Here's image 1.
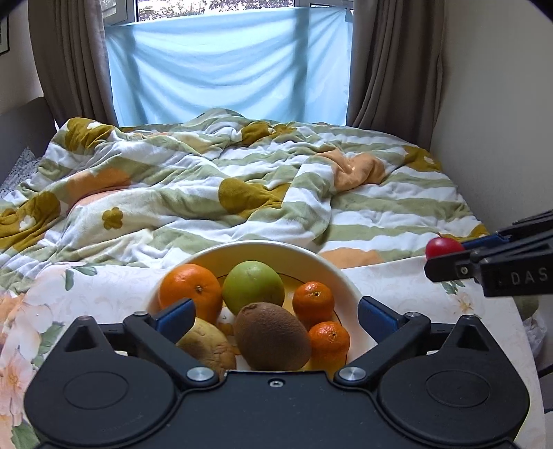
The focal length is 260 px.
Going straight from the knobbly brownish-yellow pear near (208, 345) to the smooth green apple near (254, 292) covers 2.4 inches.
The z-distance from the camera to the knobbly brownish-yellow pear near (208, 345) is 6.0 inches.
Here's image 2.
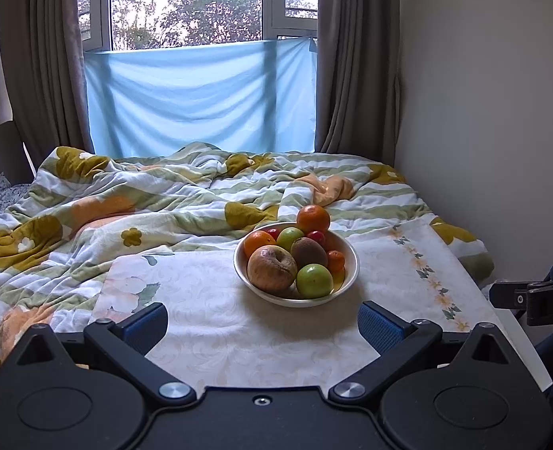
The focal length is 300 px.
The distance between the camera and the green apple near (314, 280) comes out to 15.4 inches.
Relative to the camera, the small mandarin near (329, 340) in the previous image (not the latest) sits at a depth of 7.2 inches.
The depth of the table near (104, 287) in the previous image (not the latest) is 9.8 inches.
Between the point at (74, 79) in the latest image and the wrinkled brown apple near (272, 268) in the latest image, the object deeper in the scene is the point at (74, 79) in the latest image.
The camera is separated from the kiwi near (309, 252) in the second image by 17.3 inches.
